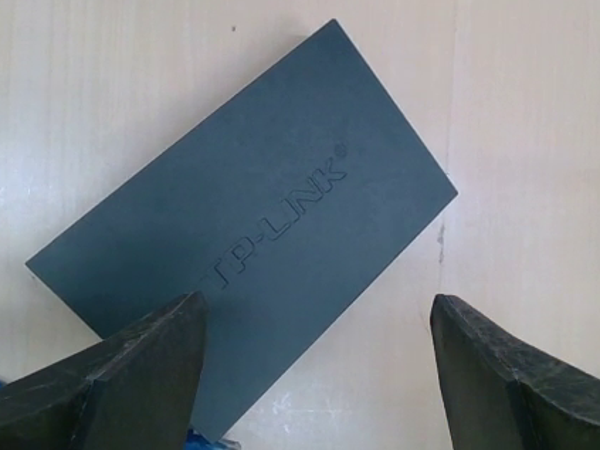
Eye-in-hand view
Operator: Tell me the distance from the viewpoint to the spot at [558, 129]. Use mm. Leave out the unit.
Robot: 317
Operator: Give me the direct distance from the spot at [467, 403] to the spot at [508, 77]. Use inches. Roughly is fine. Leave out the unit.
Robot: 10
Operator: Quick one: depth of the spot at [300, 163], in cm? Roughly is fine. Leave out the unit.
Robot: 23
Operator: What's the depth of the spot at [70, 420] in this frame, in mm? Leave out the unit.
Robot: 78
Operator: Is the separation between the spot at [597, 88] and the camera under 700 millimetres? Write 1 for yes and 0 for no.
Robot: 1
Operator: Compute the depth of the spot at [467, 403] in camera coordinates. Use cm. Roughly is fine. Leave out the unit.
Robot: 11
